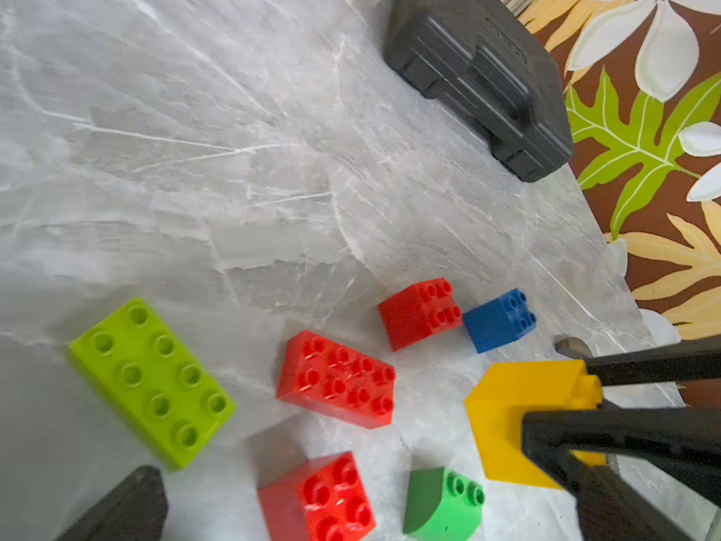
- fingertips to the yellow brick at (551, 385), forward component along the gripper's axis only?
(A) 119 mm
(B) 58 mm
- B
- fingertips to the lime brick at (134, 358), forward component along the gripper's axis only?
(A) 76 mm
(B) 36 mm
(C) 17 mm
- A
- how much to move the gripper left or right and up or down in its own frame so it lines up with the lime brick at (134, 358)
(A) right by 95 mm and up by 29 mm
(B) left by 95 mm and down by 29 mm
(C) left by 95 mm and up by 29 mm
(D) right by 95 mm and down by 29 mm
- B
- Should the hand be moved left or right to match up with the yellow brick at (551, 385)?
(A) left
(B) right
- B
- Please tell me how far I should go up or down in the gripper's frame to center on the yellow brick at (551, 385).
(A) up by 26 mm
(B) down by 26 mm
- B
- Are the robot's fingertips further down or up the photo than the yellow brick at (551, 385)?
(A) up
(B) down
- B
